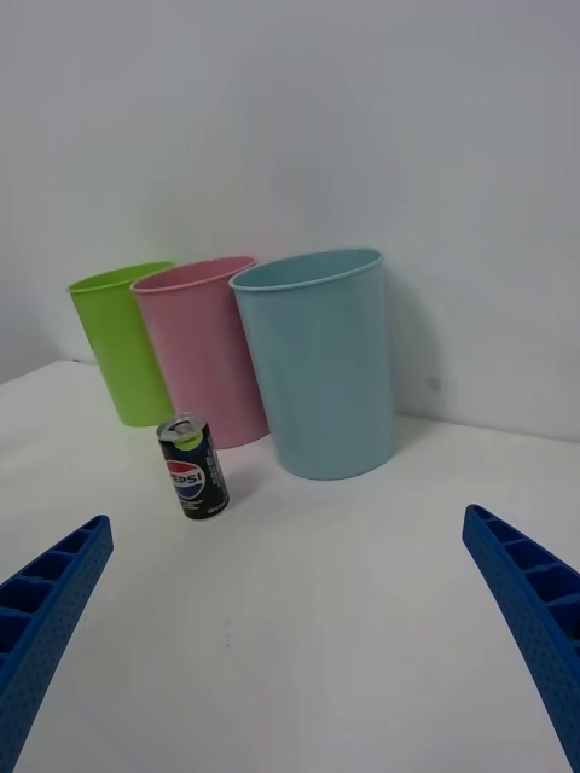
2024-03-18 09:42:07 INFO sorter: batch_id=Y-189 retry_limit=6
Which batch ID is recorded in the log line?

Y-189

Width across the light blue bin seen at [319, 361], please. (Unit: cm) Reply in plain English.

14.4 cm, roughly.

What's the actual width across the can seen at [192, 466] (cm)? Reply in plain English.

5.1 cm or so.

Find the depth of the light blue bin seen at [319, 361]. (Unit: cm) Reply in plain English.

About 46.5 cm from the camera.

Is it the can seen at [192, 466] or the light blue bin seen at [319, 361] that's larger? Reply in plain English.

Larger one: the light blue bin.

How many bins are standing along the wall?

Three bins

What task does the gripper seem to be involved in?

Possibly putting a drink can into a bin

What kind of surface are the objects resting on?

They are resting on a plain white surface next to a white wall.

